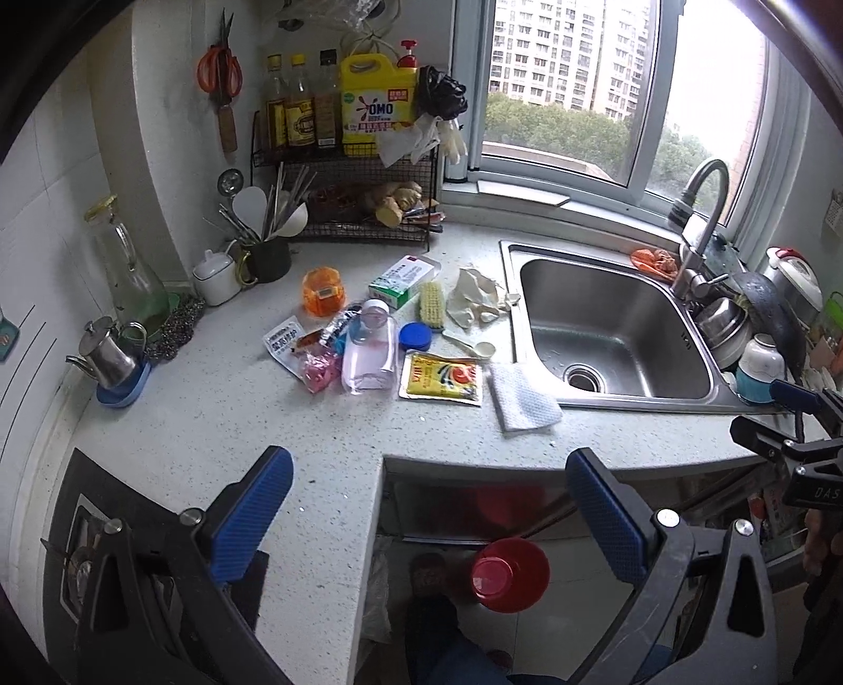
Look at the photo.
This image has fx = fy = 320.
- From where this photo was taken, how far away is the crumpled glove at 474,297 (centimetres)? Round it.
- 44 centimetres
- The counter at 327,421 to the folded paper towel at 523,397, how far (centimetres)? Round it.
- 22 centimetres
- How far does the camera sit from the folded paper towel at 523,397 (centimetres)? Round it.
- 35 centimetres
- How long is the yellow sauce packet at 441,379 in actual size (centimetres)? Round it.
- 9 centimetres
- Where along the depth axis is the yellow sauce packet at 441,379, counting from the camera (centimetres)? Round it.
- 37 centimetres
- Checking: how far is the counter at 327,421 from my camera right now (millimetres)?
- 333 millimetres
